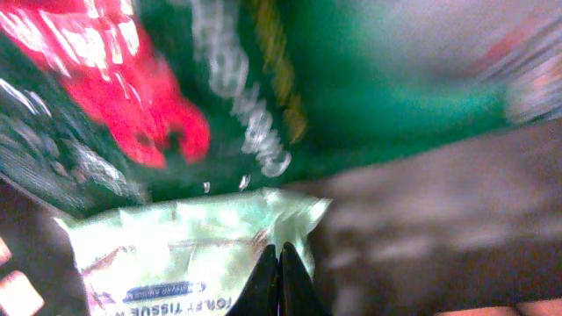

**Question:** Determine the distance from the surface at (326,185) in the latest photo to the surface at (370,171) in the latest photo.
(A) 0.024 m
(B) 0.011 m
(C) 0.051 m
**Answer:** (A) 0.024 m

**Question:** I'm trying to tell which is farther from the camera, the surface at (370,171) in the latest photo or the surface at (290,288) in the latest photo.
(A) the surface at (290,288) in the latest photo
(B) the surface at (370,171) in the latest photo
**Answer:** (B) the surface at (370,171) in the latest photo

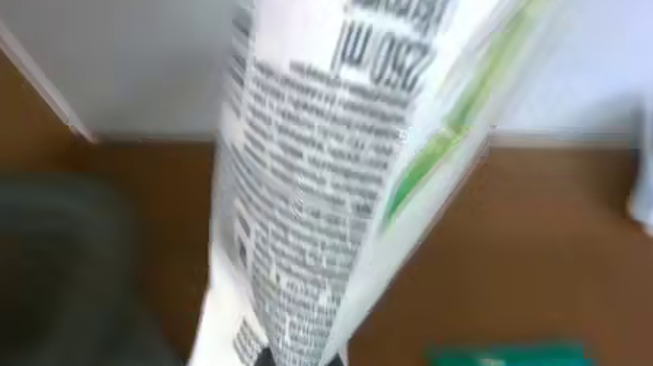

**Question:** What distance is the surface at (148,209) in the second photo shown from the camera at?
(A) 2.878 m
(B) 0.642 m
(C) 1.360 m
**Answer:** (B) 0.642 m

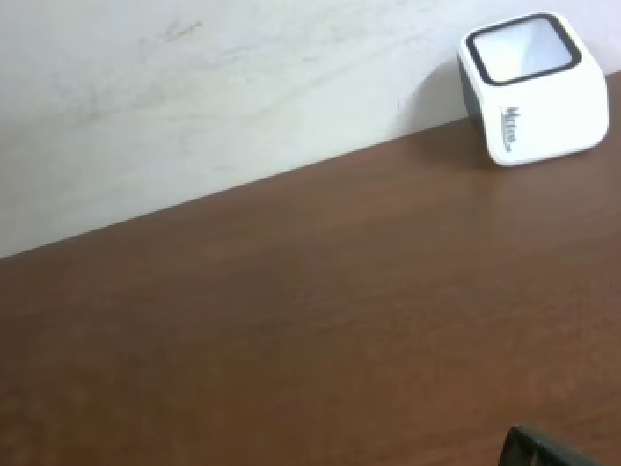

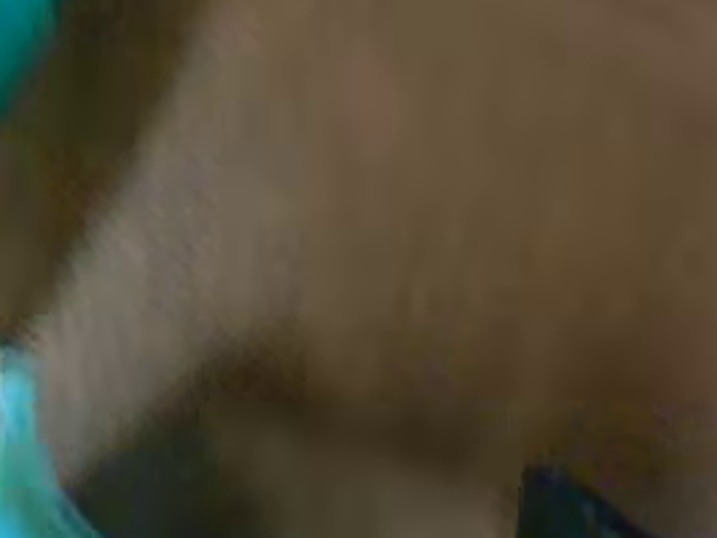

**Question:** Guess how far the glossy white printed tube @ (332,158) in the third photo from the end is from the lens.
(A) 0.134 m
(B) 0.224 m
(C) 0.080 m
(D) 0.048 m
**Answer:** (C) 0.080 m

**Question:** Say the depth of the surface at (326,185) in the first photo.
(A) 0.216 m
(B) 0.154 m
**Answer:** (B) 0.154 m

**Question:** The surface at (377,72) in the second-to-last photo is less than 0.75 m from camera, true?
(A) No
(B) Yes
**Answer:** (B) Yes

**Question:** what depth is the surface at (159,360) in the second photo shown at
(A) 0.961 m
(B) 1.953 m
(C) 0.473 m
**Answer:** (C) 0.473 m

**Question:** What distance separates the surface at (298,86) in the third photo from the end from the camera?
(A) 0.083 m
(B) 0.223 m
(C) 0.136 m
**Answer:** (A) 0.083 m

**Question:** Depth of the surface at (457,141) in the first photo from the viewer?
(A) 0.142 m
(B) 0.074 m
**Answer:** (A) 0.142 m

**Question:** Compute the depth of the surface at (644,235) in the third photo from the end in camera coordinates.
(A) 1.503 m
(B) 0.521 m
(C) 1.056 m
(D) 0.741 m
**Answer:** (B) 0.521 m

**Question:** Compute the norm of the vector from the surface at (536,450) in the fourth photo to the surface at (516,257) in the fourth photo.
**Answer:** 0.023 m

